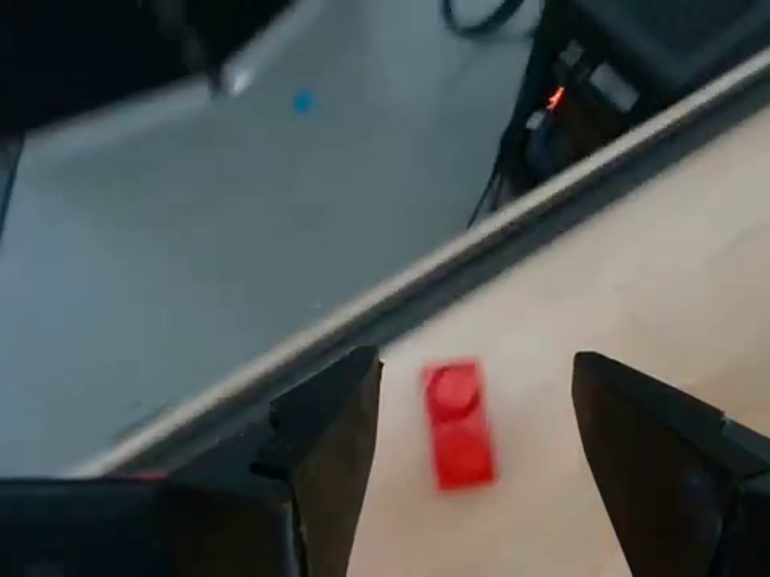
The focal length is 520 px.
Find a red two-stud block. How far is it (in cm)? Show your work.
Location: (461, 433)
Edge pixels: (449, 365), (467, 485)
Size in the image = sqrt((467 - 449)^2 + (485 - 365)^2) = 121 px
True size ≈ 6.1 cm
Distance from the camera = focal length * true size / size in the image = 520 * 6.1 / 121 = 26.2 cm
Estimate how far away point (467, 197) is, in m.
1.224
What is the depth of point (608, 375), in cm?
9.1
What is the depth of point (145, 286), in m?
1.167
